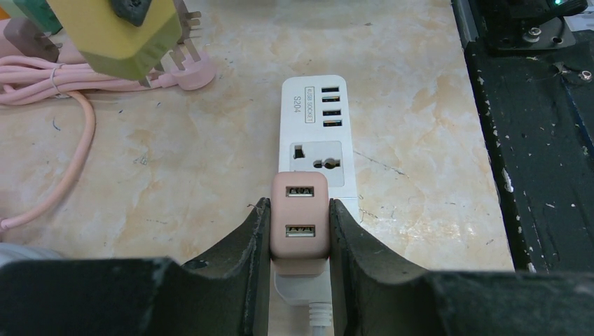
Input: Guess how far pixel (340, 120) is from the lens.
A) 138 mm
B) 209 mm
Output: B)
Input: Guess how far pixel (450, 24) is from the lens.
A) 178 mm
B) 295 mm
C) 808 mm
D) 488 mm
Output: B)
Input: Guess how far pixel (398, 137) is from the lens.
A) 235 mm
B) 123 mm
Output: A)
